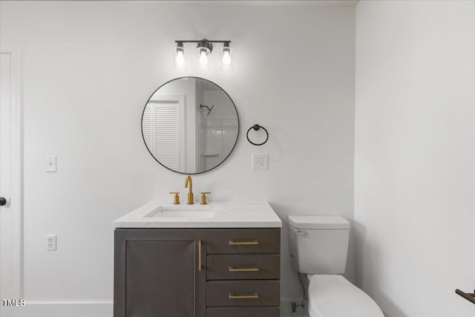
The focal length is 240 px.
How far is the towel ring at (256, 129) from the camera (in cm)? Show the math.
Endpoints: (245, 135), (269, 135)
Physical span ≈ 18.2 cm
Span in pixels = 269 - 245 = 24 px
Distance = focal length * physical span / span in pixels = 240 * 18.2 / 24 = 182.0 cm
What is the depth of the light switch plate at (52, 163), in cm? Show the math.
Endpoints: (51, 155), (51, 172)
Physical span ≈ 12.7 cm
Span in pixels = 172 - 155 = 17 px
Distance = focal length * physical span / span in pixels = 240 * 12.7 / 17 = 179.3 cm
